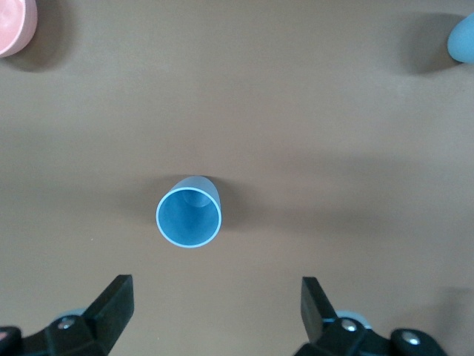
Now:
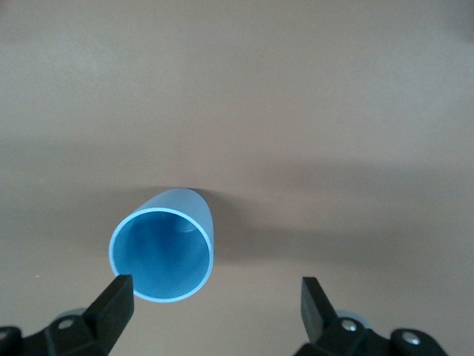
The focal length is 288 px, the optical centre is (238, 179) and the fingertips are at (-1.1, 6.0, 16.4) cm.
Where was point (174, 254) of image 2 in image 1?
[193, 221]
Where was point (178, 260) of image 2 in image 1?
[195, 224]
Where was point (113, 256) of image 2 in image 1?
[159, 221]
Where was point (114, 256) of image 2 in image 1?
[159, 221]
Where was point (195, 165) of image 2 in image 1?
[207, 159]
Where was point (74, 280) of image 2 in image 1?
[121, 242]
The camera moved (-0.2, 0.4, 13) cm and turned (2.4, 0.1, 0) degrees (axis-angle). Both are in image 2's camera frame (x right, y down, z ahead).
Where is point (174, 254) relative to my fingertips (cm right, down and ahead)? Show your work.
In image 1: (193, 221)
Lens distortion: small
Without the rotation = (193, 221) rotated by (-2.4, -0.1, 0) degrees = (192, 233)
Parallax in y = 233 - 254 = -21 px
Pixels from centre = 233 - 179 = 54 px
Depth = (focal length * move down - pixels from centre * move ahead) / parallax = (288 * 0.4 - 54 * 13) / (-21) = (115.2 - 702) / (-21) = -586.8 / (-21) = 27.9 cm
Right of the camera = (x - centre x) * depth / focal length = (174 - 238) * 27.9 / 288 = -6.2 cm
Down from the camera = (y - centre y) * depth / focal length = (254 - 179) * 27.9 / 288 = 7.3 cm
Offset = (right, down, depth) - fingertips = (-6.2, 7.3, 27.9) - (-1.1, 6.0, 16.4) = (-5.1, 1.3, 11.5) cm
If I closed now, would that point be between the fingertips? no
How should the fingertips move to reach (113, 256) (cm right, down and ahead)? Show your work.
In image 1: (159, 221)
Lens distortion: small
Without the rotation = (159, 221) rotated by (-2.4, -0.1, 0) degrees = (158, 233)
Parallax in x = 158 - 113 = 45 px
Pixels from centre = 158 - 238 = -80 px
Depth = (focal length * move right - pixels from centre * move ahead) / parallax = (288 * (-0.2) - (-80) * 13) / 45 = (-57.6 - (-1040)) / 45 = 982.4 / 45 = 21.8 cm
Right of the camera: about -9.6 cm
Down from the camera: about 5.9 cm
Offset = (right, down, depth) - fingertips = (-9.6, 5.9, 21.8) - (-1.1, 6.0, 16.4) = (-8.5, -0.1, 5.4) cm
If I closed now, would that point be between the fingertips? no
